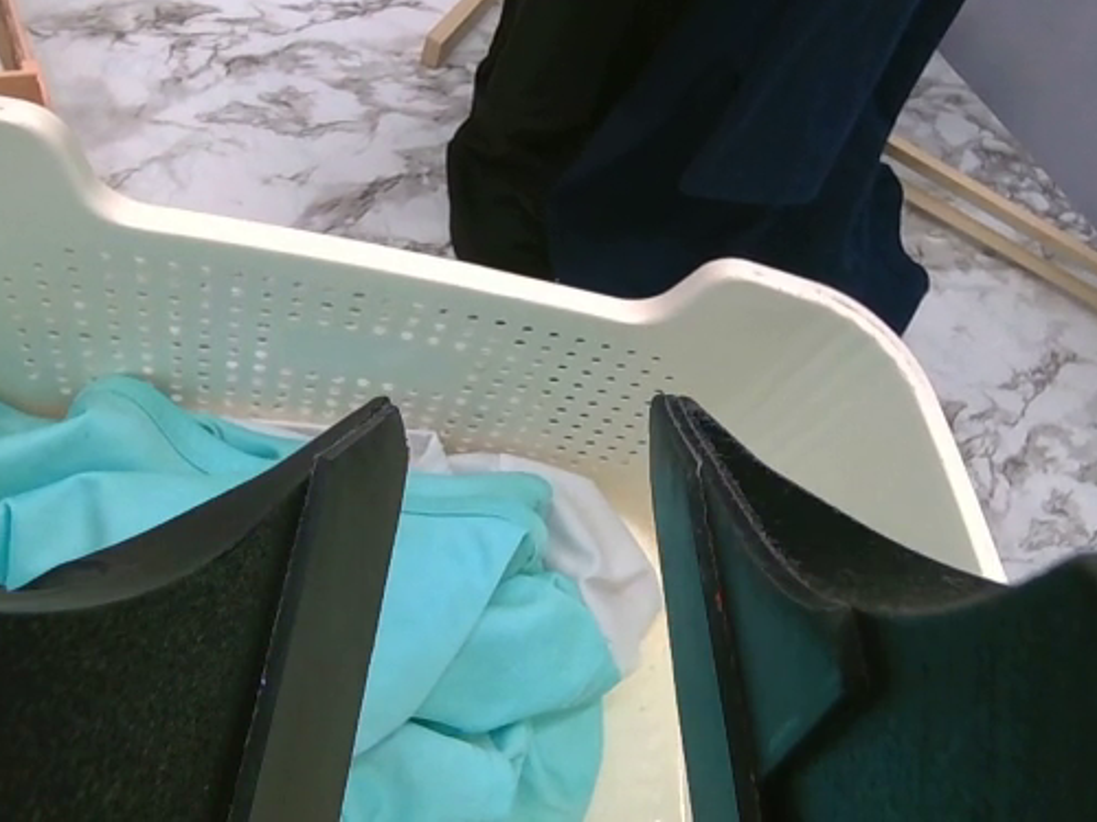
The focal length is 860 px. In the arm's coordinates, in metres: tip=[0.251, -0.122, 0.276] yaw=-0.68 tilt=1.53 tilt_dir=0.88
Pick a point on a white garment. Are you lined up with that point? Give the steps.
White garment: pixel (591, 549)
Spot straight below the gripper: (334, 726)
Error right in the image ≈ 0.094 m
Error up in the image ≈ 0.068 m
Image right, in the arm's axes = (cos(yaw), sin(yaw)) = (cos(-0.68), sin(-0.68)) = (0.778, -0.629)
Image up, in the arm's axes = (-sin(yaw), cos(yaw)) = (0.629, 0.778)
Move = error right * image right + error up * image up = 0.094 * (0.778, -0.629) + 0.068 * (0.629, 0.778) = (0.116, -0.006) m
Goal = tip + move = (0.251, -0.122) + (0.116, -0.006) = (0.367, -0.128) m
Length of the move = sqrt(0.116^2 + (-0.006)^2) = 0.116 m
Lined up (within 0.02 m)? 0.116 >= 0.02, so no
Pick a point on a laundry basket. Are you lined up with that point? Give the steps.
Laundry basket: pixel (20, 283)
Spot straight below the gripper: (334, 726)
Error right in the image ≈ -0.132 m
Error up in the image ≈ 0.099 m
Image right, in the arm's axes = (cos(yaw), sin(yaw)) = (cos(-0.68), sin(-0.68)) = (0.778, -0.629)
Image up, in the arm's axes = (-sin(yaw), cos(yaw)) = (0.629, 0.778)
Move = error right * image right + error up * image up = -0.132 * (0.778, -0.629) + 0.099 * (0.629, 0.778) = (-0.040, 0.160) m
Goal = tip + move = (0.251, -0.122) + (-0.040, 0.160) = (0.211, 0.038) m
Length of the move = sqrt((-0.040)^2 + 0.160^2) = 0.165 m
Lined up (within 0.02 m)? 0.165 >= 0.02, so no
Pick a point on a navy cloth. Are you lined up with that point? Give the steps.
Navy cloth: pixel (742, 147)
Spot straight below the gripper: (334, 726)
Error right in the image ≈ 0.126 m
Error up in the image ≈ 0.214 m
Image right, in the arm's axes = (cos(yaw), sin(yaw)) = (cos(-0.68), sin(-0.68)) = (0.778, -0.629)
Image up, in the arm's axes = (-sin(yaw), cos(yaw)) = (0.629, 0.778)
Move = error right * image right + error up * image up = 0.126 * (0.778, -0.629) + 0.214 * (0.629, 0.778) = (0.233, 0.087) m
Goal = tip + move = (0.251, -0.122) + (0.233, 0.087) = (0.484, -0.035) m
Length of the move = sqrt(0.233^2 + 0.087^2) = 0.249 m
Lined up (within 0.02 m)? 0.249 >= 0.02, so no
